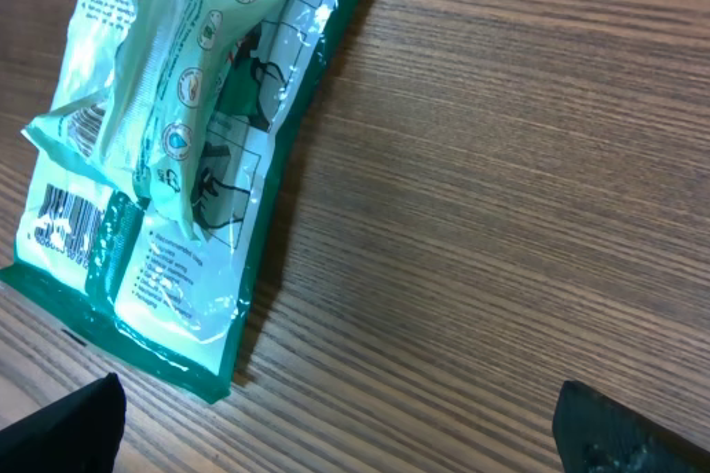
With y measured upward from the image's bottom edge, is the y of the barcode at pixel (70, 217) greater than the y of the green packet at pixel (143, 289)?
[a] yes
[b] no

[a]

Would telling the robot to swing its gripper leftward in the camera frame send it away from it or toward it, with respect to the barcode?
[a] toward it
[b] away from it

[a]

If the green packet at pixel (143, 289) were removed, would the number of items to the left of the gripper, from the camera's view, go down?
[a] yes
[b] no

[a]

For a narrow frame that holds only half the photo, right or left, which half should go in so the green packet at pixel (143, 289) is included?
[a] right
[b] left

[b]

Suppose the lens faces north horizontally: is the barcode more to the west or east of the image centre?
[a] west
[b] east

[a]

